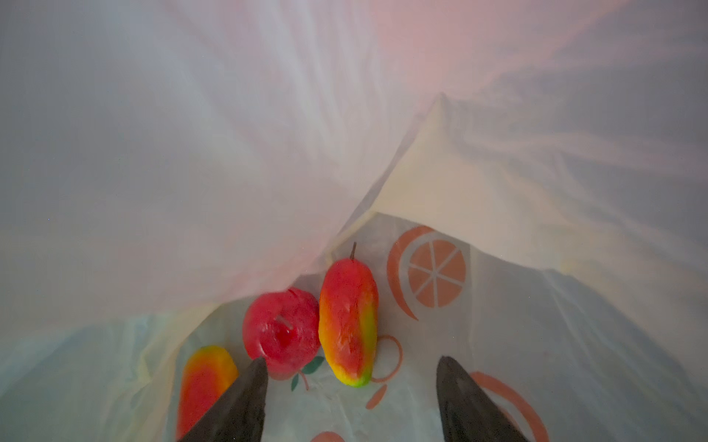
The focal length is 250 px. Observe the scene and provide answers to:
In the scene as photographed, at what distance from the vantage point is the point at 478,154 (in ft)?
0.795

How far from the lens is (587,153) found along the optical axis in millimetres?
206

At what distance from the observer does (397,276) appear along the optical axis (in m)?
0.212

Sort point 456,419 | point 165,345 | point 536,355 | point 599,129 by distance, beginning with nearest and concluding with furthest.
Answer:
point 456,419 → point 536,355 → point 599,129 → point 165,345

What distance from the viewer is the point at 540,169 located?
0.697 ft

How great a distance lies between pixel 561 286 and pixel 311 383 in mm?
195

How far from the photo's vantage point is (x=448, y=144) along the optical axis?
263 mm

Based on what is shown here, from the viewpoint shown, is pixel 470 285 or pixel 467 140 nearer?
pixel 470 285

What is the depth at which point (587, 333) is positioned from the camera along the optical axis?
0.155 metres

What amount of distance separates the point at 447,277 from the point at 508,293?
4.2cm

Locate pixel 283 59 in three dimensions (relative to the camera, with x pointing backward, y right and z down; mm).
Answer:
(-319, -86, -200)

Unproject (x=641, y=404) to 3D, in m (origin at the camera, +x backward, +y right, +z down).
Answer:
(-0.135, 0.159, 0.091)

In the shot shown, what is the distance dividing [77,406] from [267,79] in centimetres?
41.6

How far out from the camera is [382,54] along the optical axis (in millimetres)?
299

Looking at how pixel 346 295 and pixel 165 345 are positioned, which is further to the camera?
pixel 165 345

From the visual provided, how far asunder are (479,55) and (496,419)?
1.065 feet

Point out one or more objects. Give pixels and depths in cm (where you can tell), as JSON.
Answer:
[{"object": "bag", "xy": [229, 153]}, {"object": "red-yellow pear", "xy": [348, 322], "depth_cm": 18.0}, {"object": "red apple", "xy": [281, 333], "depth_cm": 19.5}]

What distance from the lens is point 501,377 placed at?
16.0 centimetres
